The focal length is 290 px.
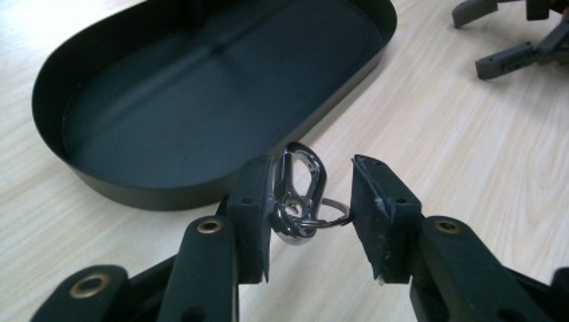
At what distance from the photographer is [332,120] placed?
0.731ft

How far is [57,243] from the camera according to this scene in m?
0.15

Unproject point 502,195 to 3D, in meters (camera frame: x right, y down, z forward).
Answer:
(0.158, 0.025, 0.210)

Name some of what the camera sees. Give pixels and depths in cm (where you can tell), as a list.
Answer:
- key ring (299, 191)
- tray (201, 101): 21.2 cm

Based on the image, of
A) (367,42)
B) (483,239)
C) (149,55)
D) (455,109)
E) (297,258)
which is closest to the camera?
(297,258)

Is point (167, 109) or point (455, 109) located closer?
point (167, 109)

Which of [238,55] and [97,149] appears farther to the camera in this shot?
[238,55]

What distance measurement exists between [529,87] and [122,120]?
14.20 inches

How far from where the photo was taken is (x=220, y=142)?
197mm

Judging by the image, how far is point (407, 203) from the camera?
7.3 cm

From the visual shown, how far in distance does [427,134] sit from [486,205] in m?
0.07

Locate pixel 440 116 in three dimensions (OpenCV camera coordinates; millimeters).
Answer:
(131, -38, 244)

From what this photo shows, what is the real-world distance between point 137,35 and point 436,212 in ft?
0.84

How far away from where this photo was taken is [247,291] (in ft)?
0.50

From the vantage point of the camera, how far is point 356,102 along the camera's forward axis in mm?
236

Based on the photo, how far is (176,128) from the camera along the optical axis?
19.8cm

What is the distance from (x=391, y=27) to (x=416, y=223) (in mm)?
248

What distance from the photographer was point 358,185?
0.311 ft
